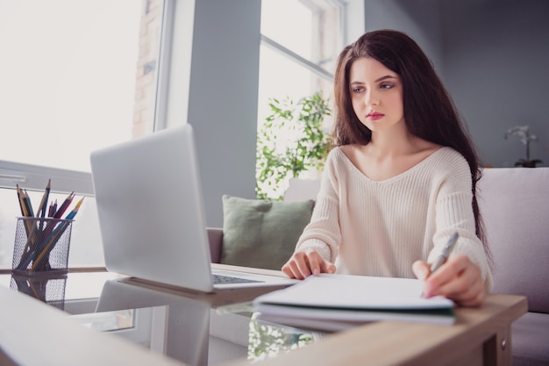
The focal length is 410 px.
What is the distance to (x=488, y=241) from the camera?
4.44 ft

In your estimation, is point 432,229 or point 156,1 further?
point 156,1

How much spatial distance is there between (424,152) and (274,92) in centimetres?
210

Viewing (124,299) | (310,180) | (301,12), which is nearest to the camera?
(124,299)

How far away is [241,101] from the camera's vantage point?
8.33 feet

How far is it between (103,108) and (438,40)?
4.57 m

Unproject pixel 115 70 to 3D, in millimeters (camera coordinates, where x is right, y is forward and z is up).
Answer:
(-829, 2146, 585)

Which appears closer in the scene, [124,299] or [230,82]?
[124,299]

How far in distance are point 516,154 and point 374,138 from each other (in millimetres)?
4207

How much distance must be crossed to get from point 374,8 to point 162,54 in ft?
8.16

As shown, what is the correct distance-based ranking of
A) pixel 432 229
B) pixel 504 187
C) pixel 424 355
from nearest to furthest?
pixel 424 355, pixel 432 229, pixel 504 187

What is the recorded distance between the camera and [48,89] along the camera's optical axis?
73.4 inches

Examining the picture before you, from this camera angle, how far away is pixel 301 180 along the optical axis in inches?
87.4

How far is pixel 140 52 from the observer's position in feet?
7.52

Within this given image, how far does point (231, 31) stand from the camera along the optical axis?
2.49 m

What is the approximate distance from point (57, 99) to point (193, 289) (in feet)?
5.33

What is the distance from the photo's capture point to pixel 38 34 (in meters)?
1.84

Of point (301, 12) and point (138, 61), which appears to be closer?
point (138, 61)

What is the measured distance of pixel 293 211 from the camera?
1933 millimetres

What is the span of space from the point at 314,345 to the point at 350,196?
2.93 ft

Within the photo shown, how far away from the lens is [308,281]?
0.64 meters

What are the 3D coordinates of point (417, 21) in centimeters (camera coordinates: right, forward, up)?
(165, 479, 187)

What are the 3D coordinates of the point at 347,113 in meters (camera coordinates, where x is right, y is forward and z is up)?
(0.22, 1.21, 0.20)
